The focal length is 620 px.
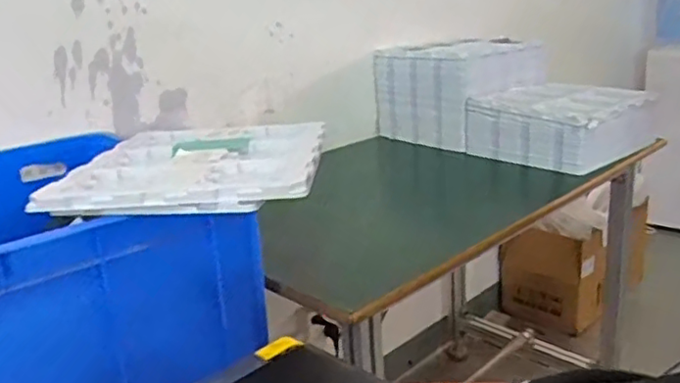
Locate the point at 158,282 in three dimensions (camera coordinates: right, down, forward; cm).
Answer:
(-19.7, 9.9, 69.1)

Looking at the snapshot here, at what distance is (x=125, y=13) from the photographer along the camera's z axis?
3.594ft

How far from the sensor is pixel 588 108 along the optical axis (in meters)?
1.183

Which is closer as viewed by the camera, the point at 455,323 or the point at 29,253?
the point at 29,253

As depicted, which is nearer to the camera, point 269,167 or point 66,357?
point 66,357

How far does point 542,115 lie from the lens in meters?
1.183

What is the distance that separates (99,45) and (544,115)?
821 mm

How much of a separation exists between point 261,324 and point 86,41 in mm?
606

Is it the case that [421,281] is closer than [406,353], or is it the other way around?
[421,281]

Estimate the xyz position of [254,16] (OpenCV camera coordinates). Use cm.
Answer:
(-22.9, -47.0, 167.4)

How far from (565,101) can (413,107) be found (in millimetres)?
362

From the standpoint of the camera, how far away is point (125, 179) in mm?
723

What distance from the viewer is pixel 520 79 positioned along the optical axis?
146.2 centimetres

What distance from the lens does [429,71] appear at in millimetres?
1372

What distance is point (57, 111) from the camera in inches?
41.01

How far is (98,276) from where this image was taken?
64.7 centimetres

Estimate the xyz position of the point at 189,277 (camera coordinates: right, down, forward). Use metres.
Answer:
(-0.168, 0.097, 0.712)

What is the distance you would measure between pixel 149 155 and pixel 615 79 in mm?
2147

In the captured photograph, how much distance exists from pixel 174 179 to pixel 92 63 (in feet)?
1.573

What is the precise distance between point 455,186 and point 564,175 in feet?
1.246

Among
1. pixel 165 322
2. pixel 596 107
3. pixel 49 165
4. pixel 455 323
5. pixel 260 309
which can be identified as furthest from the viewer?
pixel 455 323

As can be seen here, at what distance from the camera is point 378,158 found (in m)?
1.521

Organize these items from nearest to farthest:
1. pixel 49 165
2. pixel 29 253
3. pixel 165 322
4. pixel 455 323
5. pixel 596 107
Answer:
pixel 29 253, pixel 165 322, pixel 49 165, pixel 596 107, pixel 455 323
